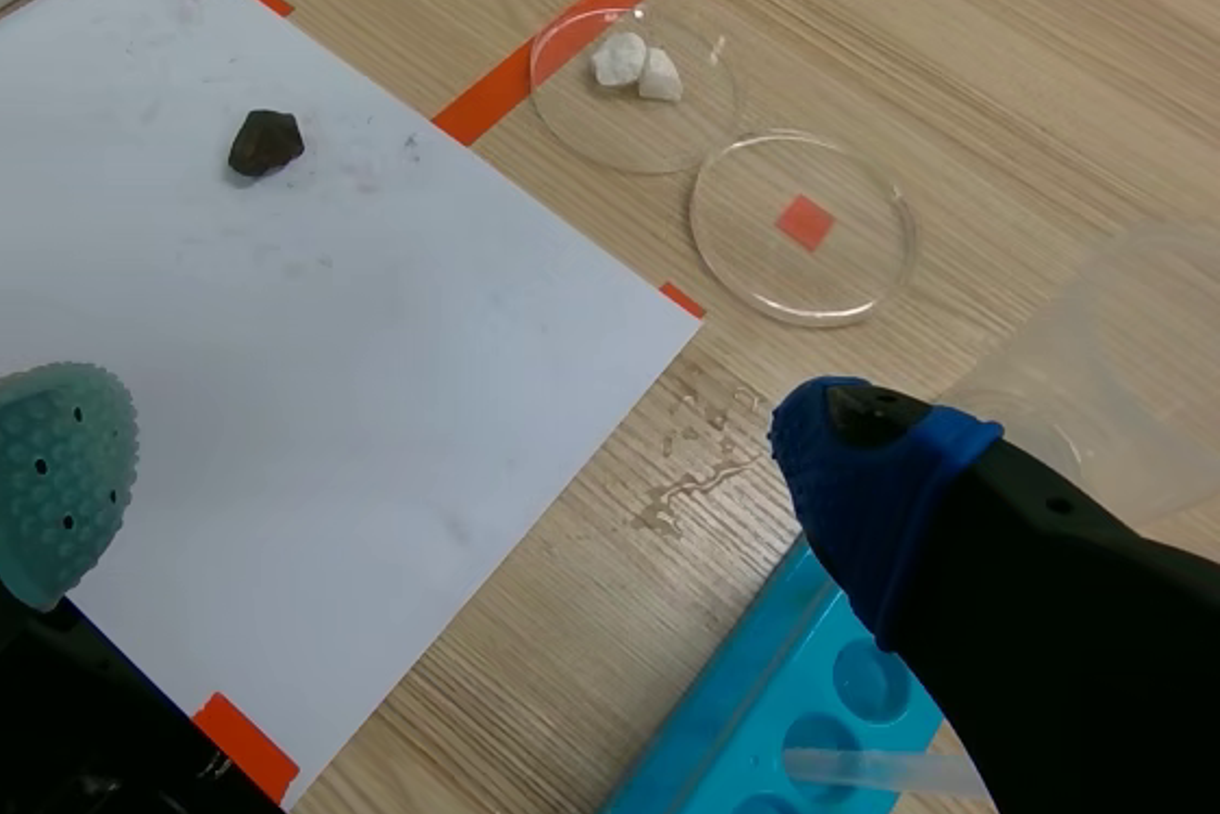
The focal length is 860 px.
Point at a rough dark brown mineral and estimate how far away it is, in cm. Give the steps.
Pixel: (270, 138)
Endpoints: (233, 144), (303, 144)
Size in the image = 303 − 233 = 70 px
Actual size ≈ 2.6 cm
Depth = focal length × actual size ÷ size in the image = 860 × 2.6 ÷ 70 = 31.9 cm
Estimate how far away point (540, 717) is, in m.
0.258
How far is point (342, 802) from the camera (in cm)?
24.3
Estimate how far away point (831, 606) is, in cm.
25.9
